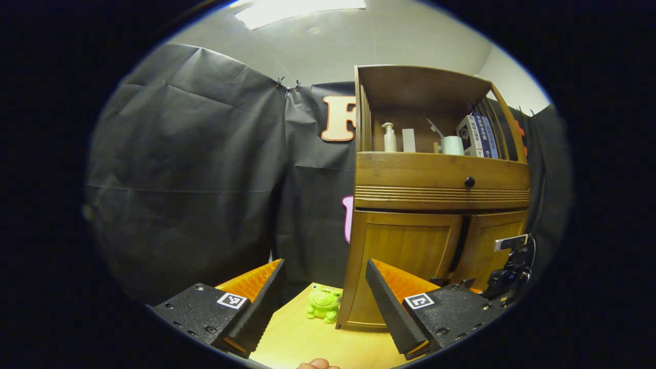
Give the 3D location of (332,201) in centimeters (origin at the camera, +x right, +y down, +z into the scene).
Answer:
(2.3, 8.2, 76.8)

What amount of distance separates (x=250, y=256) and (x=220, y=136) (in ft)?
1.76

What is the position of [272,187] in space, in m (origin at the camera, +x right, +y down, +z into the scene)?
(-0.234, 0.007, 0.663)

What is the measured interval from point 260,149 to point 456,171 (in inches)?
27.41

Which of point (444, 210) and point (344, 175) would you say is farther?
point (344, 175)

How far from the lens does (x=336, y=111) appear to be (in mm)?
867

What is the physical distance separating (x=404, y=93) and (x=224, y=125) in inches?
29.41

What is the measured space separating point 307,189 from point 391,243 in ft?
1.78

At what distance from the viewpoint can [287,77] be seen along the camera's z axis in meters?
1.29

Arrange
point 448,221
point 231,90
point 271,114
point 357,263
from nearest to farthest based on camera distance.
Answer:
point 448,221, point 357,263, point 231,90, point 271,114

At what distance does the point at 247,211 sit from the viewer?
0.54 meters

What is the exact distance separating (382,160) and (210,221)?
1.739ft

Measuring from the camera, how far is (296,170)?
2.664ft

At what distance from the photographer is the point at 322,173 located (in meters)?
0.79

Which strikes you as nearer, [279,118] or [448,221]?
[448,221]

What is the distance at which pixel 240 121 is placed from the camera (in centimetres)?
53.0

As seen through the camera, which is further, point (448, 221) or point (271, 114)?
point (271, 114)

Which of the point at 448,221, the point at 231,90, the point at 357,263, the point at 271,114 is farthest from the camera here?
the point at 271,114

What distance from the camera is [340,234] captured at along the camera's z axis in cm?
74.8

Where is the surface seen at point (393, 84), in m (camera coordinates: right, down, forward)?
(0.274, -0.481, 0.524)

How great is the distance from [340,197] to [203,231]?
0.59m

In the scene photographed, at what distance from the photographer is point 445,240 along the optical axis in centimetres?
28.8

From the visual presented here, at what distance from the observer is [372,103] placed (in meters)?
0.70
